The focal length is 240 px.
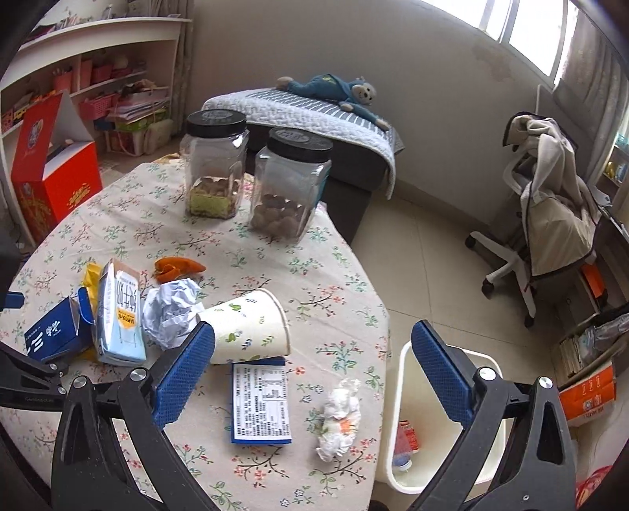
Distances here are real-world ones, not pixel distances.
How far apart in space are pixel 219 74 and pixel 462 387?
4.695ft

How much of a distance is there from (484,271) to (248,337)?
3.841 ft

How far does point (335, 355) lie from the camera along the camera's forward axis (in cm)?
27.1

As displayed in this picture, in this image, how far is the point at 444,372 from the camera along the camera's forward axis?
0.075 metres

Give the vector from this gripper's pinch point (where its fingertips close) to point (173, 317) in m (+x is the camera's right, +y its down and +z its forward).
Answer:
(-0.121, 0.014, 0.047)

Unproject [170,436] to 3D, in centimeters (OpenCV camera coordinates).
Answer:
(-14.0, 17.4, 15.5)

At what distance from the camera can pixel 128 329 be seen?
0.613ft

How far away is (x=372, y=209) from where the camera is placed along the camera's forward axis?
104.6cm

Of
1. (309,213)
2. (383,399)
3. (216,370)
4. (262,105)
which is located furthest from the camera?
(262,105)

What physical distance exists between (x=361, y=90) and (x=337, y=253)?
67.8 centimetres

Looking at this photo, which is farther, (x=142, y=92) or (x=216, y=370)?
(x=142, y=92)

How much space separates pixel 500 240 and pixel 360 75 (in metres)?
1.151

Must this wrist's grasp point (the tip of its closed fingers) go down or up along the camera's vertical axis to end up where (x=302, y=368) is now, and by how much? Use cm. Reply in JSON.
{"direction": "down", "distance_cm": 8.7}

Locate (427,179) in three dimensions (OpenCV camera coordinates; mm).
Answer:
(586, -404, 1127)

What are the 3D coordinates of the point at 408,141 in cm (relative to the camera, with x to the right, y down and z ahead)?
(45.4, -56.3, 102.3)

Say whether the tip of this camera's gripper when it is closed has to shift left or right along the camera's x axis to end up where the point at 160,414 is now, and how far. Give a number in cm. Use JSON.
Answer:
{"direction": "left", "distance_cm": 5.0}

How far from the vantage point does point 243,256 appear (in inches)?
13.29

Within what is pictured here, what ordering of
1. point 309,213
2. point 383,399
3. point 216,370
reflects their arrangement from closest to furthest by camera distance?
1. point 216,370
2. point 383,399
3. point 309,213

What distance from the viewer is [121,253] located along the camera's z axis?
0.277 meters

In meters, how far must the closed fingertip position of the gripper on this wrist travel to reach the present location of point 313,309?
0.183

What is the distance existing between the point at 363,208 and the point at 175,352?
0.626 m

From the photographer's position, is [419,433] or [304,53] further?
[304,53]

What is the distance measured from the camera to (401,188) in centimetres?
118.7

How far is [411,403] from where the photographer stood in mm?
393

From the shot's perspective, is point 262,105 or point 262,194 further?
point 262,105

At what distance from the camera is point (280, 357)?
237 millimetres

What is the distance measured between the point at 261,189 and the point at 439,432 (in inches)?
21.87
